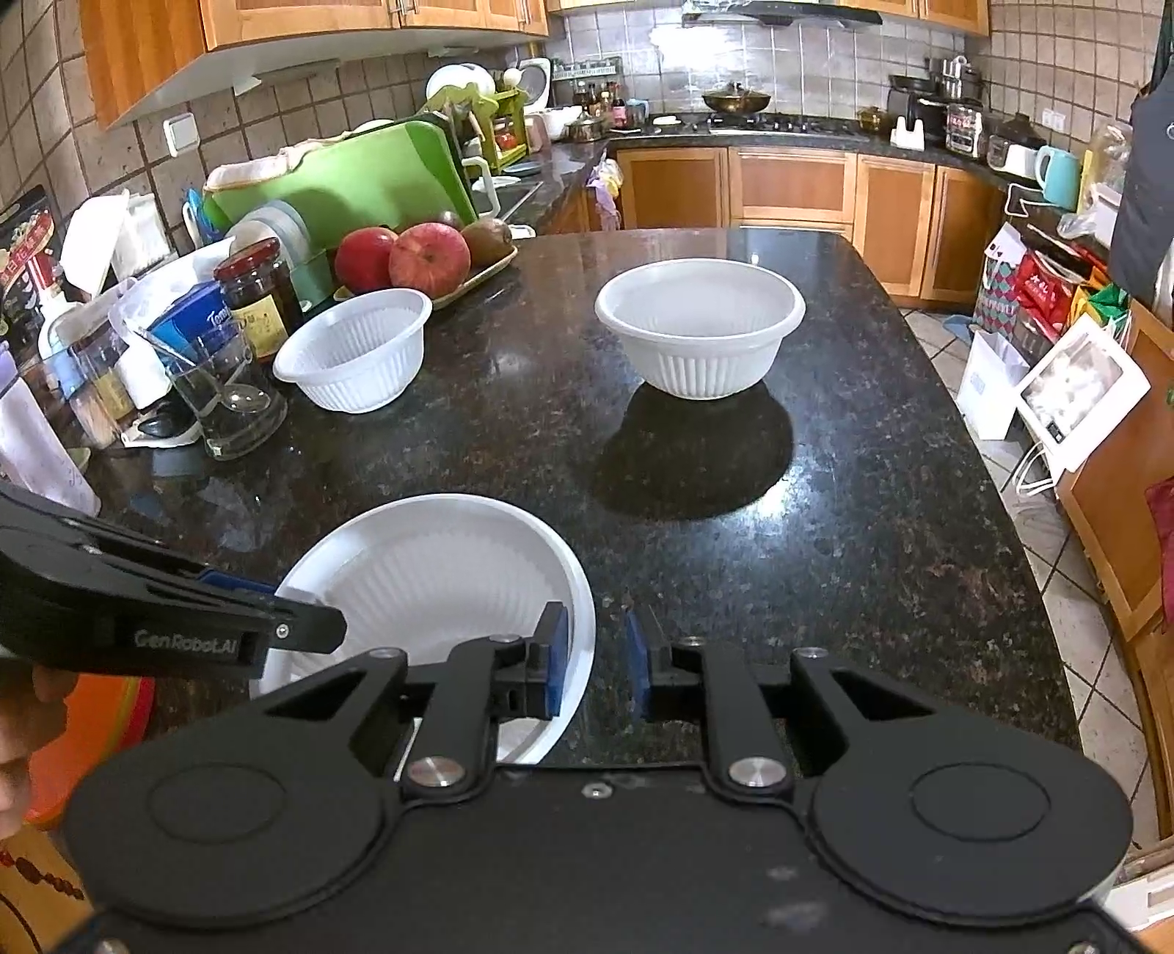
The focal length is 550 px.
<question>What does the ribbed bowl seen at (715, 299) measure across in cm? Round it.</question>
<answer>It measures about 10 cm.</answer>
<question>Which one is less deep in the scene, the ribbed bowl seen at (715, 299) or the green cutting board seen at (393, 177)?</question>
<answer>the ribbed bowl</answer>
